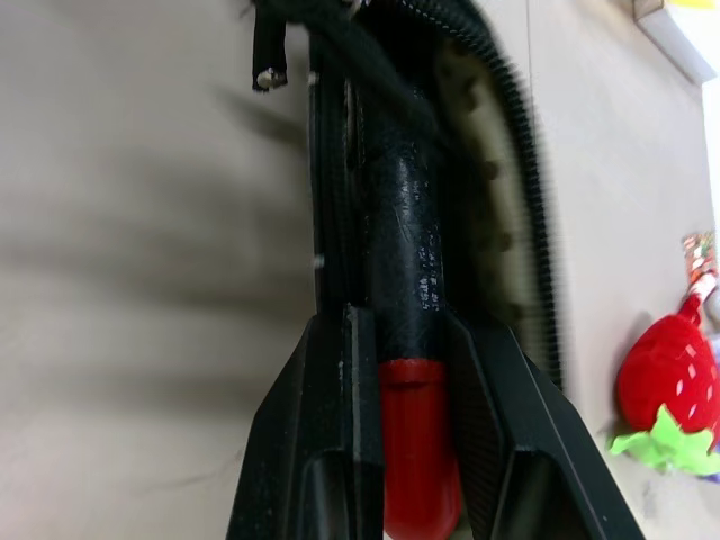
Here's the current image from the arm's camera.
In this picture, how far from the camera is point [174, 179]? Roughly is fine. 14 centimeters.
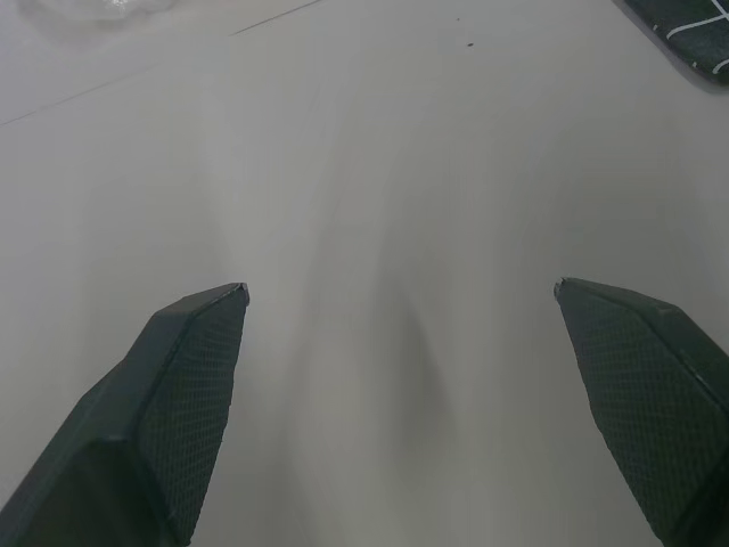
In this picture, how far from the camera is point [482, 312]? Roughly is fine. 15 centimeters.
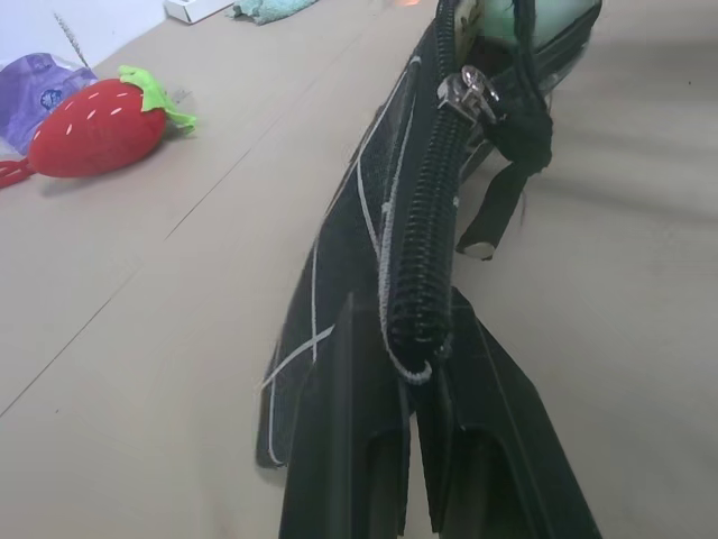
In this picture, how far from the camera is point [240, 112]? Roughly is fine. 35 centimeters.
